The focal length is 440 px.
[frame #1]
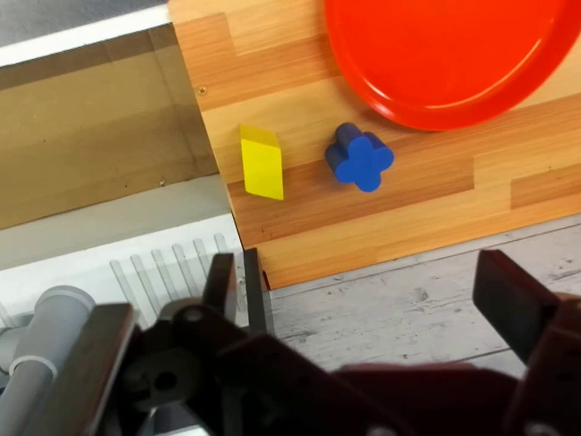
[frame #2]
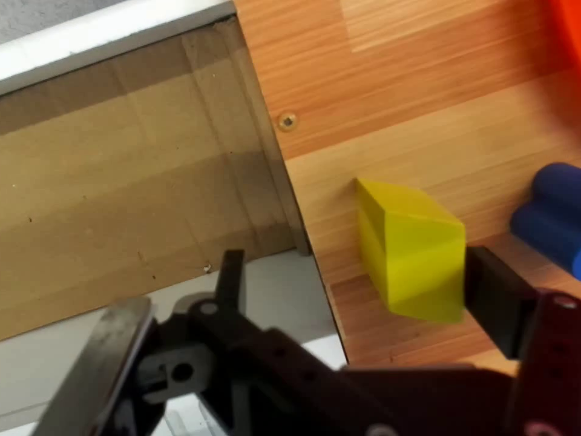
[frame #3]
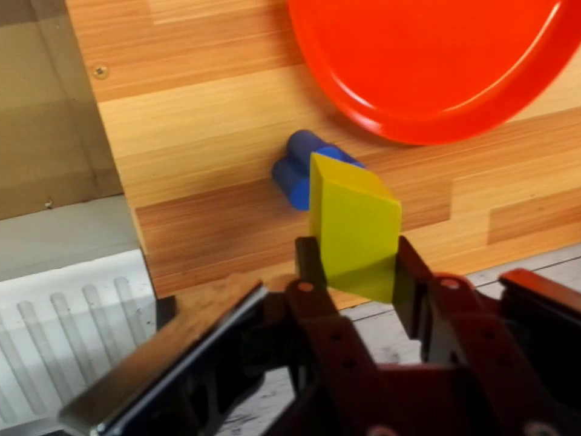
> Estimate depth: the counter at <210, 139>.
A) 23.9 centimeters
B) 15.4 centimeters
A
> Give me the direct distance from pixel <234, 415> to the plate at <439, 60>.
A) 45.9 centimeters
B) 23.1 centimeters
B
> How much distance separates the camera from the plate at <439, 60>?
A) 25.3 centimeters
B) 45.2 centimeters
A
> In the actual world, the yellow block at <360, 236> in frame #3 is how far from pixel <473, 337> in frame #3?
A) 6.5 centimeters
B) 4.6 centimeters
A
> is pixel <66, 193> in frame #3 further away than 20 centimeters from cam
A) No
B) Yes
B
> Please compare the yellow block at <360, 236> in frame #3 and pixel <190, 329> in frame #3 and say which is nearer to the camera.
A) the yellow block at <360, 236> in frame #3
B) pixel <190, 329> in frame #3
B
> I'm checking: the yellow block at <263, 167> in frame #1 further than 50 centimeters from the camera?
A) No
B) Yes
A
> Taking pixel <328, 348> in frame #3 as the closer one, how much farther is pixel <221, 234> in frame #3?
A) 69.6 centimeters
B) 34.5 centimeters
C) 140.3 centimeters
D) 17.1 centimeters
D
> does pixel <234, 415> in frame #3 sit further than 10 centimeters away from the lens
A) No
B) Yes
B
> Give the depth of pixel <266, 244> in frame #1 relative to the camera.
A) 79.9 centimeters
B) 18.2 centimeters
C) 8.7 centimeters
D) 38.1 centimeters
D
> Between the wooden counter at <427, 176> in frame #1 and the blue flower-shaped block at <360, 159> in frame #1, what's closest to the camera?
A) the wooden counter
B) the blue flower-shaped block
B
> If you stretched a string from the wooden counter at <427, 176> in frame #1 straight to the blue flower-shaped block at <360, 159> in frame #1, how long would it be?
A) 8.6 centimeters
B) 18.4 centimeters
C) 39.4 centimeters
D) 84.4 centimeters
A
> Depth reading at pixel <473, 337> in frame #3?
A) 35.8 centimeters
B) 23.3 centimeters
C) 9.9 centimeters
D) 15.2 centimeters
C
